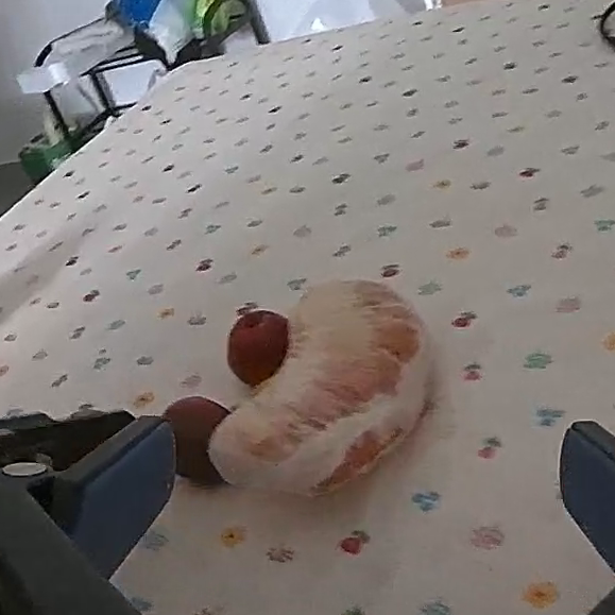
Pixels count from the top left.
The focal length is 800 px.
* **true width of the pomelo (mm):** 39
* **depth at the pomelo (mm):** 208
